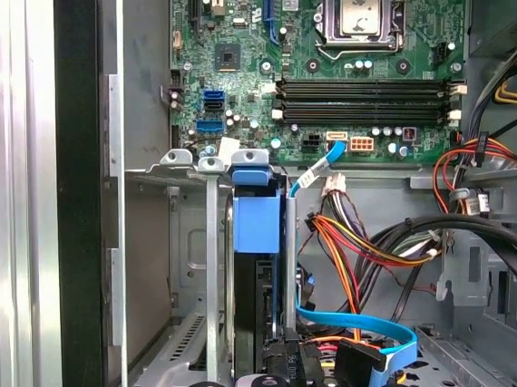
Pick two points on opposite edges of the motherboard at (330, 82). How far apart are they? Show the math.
Actual span ≈ 24.1 cm
Edges: (170, 82), (462, 82)
Apparent span = 462 − 170 = 292 px
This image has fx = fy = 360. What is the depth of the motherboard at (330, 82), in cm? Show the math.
Distance from the camera = focal length × actual span ÷ apparent span = 360 × 24.1 ÷ 292 = 29.7 cm
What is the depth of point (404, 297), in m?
0.309
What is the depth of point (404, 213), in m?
0.319
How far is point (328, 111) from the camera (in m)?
0.301
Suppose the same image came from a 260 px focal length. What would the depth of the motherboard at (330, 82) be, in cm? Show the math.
Distance from the camera = focal length × actual span ÷ apparent span = 260 × 24.1 ÷ 292 = 21.5 cm
